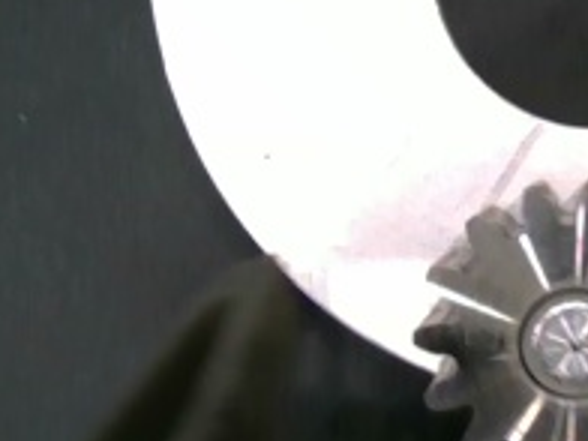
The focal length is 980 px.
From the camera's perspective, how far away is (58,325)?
0.176 meters

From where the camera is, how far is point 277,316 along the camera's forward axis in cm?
12.7

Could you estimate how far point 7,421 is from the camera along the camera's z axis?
7.08 inches

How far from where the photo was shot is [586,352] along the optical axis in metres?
0.115

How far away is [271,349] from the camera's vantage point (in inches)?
4.78

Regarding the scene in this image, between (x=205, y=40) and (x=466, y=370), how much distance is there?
0.221 ft

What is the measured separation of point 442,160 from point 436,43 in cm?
1.7

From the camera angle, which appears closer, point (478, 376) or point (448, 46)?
point (478, 376)

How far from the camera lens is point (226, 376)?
10.6 centimetres

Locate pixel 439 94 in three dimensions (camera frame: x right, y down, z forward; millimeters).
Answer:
(22, -19, 150)

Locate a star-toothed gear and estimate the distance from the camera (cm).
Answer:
[574,349], 11.5 cm

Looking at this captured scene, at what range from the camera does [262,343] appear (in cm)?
11.9

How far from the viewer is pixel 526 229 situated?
0.397ft

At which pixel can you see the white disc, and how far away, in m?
(286,118), 0.156 m

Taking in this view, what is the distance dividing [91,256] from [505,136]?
0.236 feet

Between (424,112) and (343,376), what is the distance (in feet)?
0.150

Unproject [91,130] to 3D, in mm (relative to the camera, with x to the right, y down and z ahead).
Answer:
(-31, -14, 171)

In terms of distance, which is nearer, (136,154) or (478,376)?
(478,376)
